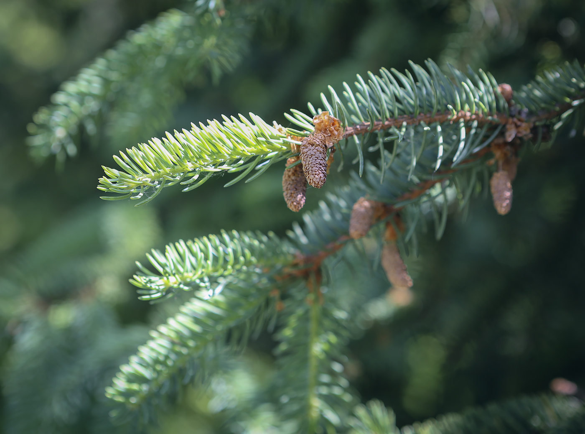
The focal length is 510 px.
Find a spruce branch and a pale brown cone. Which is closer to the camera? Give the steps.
Spruce branch: at (189, 346), depth: about 23.7 cm
Pale brown cone: at (294, 185), depth: about 19.0 cm
Compare the depths: 19.0 < 23.7
Closer to the camera: pale brown cone
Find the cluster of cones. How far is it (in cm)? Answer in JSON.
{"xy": [311, 159], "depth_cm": 17.2}
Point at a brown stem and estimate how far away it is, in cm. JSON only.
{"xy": [423, 186], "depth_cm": 22.2}
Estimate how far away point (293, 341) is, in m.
0.26
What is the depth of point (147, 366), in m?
0.23
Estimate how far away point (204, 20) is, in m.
0.28
